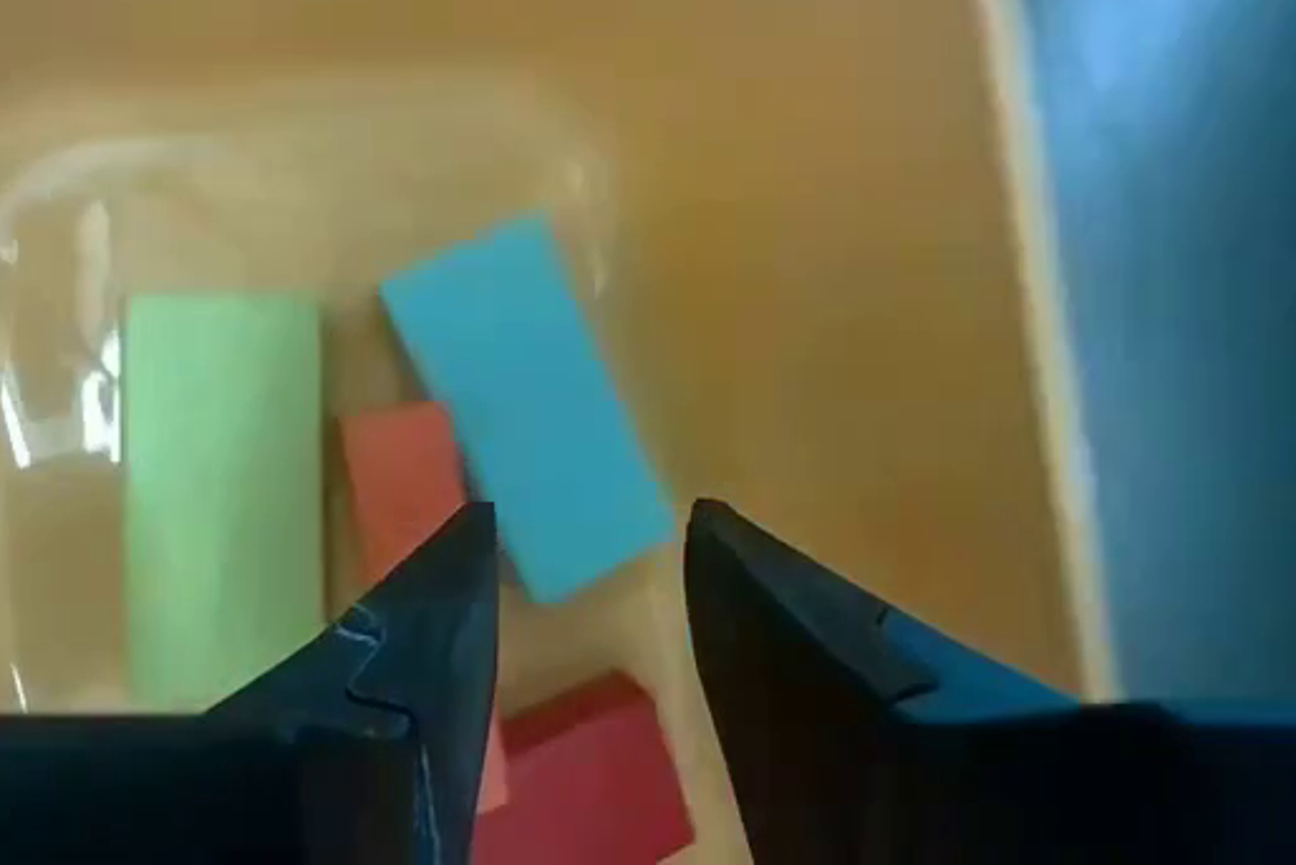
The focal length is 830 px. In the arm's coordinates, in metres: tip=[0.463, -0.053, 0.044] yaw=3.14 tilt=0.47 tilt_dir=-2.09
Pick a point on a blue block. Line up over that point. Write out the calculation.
Blue block: pixel (533, 437)
Where the gripper would land: (579, 540)
Error right in the picture ≈ -0.007 m
Error up in the picture ≈ 0.015 m
Picture right, in the arm's axes = (cos(yaw), sin(yaw)) = (cos(3.14), sin(3.14)) = (-1.000, 0.002)
Picture up, in the arm's axes = (-sin(yaw), cos(yaw)) = (-0.002, -1.000)
Move = error right · picture right + error up · picture up = -0.007 · (-1.000, 0.002) + 0.015 · (-0.002, -1.000) = (0.007, -0.015) m
New position = tip + move = (0.463, -0.053) + (0.007, -0.015) = (0.470, -0.068) m
Distance to move = √(0.007² + (-0.015)²) = 0.017 m
Already lined up (within 0.02 m)? 0.017 < 0.02, so yes
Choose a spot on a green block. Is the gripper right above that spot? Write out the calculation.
Green block: pixel (223, 485)
Where the gripper would land: (579, 540)
Error right in the picture ≈ -0.052 m
Error up in the picture ≈ 0.008 m
Picture right, in the arm's axes = (cos(yaw), sin(yaw)) = (cos(3.14), sin(3.14)) = (-1.000, 0.002)
Picture up, in the arm's axes = (-sin(yaw), cos(yaw)) = (-0.002, -1.000)
Move = error right · picture right + error up · picture up = -0.052 · (-1.000, 0.002) + 0.008 · (-0.002, -1.000) = (0.052, -0.008) m
New position = tip + move = (0.463, -0.053) + (0.052, -0.008) = (0.515, -0.061) m
Distance to move = √(0.052² + (-0.008)²) = 0.053 m
Lined up (within 0.02 m)? 0.053 ≥ 0.02, so no
